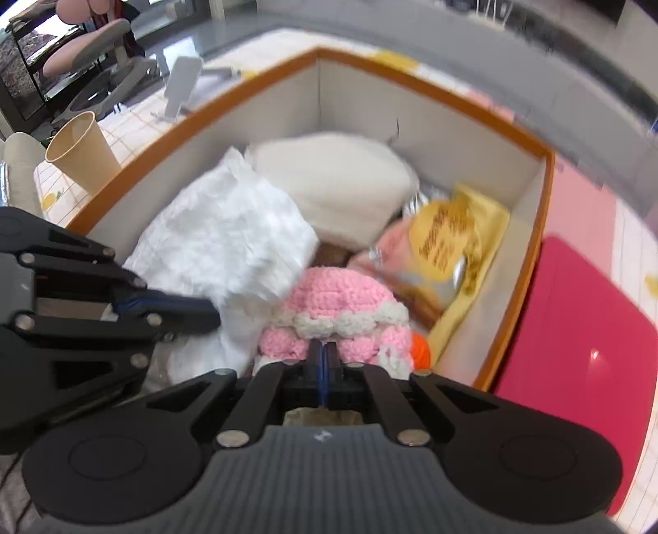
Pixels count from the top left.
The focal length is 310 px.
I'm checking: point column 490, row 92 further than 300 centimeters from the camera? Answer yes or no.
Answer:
No.
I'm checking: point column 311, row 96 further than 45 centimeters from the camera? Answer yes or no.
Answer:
No.
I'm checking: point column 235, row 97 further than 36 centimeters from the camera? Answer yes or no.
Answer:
No.
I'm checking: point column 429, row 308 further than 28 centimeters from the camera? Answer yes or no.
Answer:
No.
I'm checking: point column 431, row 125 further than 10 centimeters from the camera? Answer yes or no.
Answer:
Yes.
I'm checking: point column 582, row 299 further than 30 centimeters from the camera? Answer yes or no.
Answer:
No.
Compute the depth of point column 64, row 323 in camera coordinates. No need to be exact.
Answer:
~9 centimeters.
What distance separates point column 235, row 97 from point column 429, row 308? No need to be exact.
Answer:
~21 centimeters.
